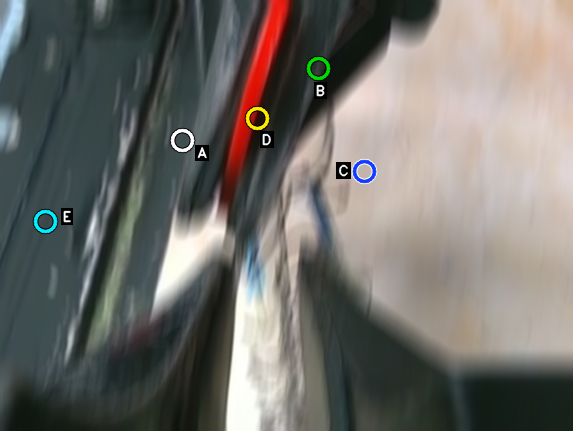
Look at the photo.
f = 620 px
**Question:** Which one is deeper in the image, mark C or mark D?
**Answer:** mark C

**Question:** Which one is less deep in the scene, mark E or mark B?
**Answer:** mark B

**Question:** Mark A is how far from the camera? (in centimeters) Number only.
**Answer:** 41.9

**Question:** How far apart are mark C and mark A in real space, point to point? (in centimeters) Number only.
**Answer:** 12.7

